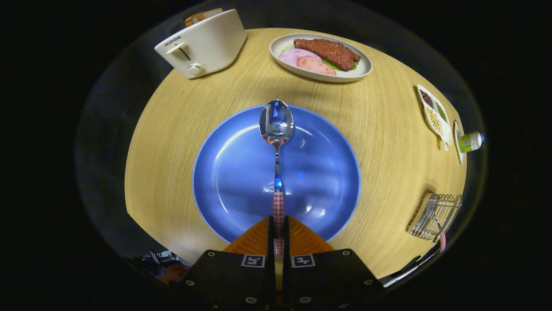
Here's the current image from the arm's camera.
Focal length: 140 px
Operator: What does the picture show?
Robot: A gripper holds a spoon above a blue plate on a wooden table, with a toaster and dishes of food around it.
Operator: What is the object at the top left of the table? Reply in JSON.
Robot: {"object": "white toaster"}
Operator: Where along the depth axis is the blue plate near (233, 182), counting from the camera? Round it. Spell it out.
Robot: eighteen centimetres
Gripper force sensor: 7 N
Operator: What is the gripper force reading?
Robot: 7 N
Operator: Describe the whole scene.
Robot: A fisheye view looks down on a light wooden table surrounded by darkness. In the middle, a black and orange gripper holds a metal spoon with a patterned handle over a blue plate. A white toaster and a dish of food sit at the far side, with a small divided dish and a wire rack on the right.
